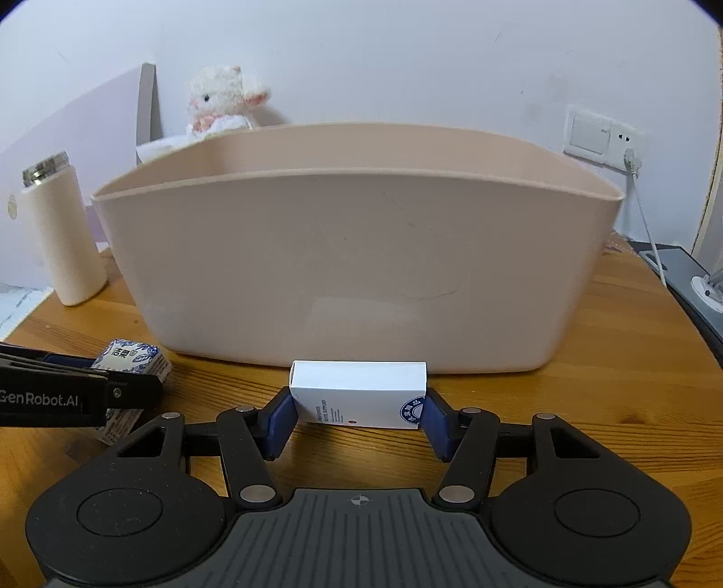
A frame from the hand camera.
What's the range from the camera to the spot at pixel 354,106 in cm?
46.6 centimeters
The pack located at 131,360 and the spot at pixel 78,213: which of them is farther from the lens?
the spot at pixel 78,213
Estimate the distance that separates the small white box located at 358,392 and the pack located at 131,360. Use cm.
12.7 centimeters
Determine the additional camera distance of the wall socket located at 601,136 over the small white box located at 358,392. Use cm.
26.8 centimeters
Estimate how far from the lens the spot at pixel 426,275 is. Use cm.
12.7 centimeters
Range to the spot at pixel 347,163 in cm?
27.7 centimeters
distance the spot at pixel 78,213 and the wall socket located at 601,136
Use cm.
70.9 centimeters
